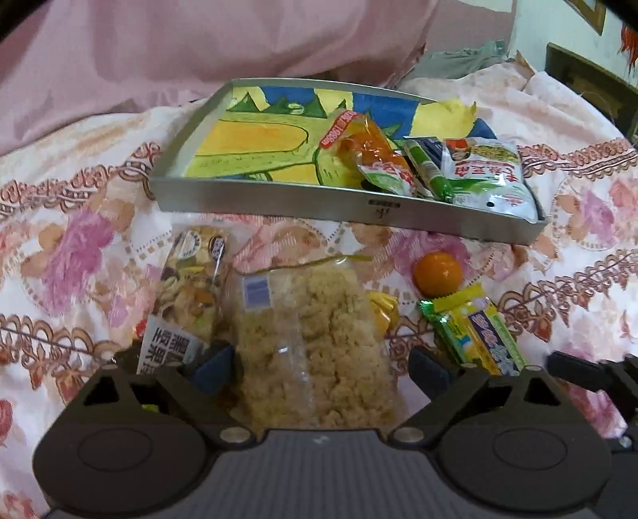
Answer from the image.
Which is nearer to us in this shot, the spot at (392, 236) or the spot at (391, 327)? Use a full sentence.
Of the spot at (392, 236) and the spot at (391, 327), the one in front from the camera's view is the spot at (391, 327).
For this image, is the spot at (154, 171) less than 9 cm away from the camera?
No
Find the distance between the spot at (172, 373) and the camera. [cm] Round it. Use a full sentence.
In this image, the depth of the spot at (172, 373) is roughly 8 cm.
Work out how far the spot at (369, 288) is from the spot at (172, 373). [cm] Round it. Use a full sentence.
The spot at (369, 288) and the spot at (172, 373) sit about 14 cm from each other.
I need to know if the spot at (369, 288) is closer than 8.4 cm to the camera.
No
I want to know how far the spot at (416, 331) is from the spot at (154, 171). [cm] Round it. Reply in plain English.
Straight-line distance, the spot at (416, 331) to the spot at (154, 171): 23 cm.
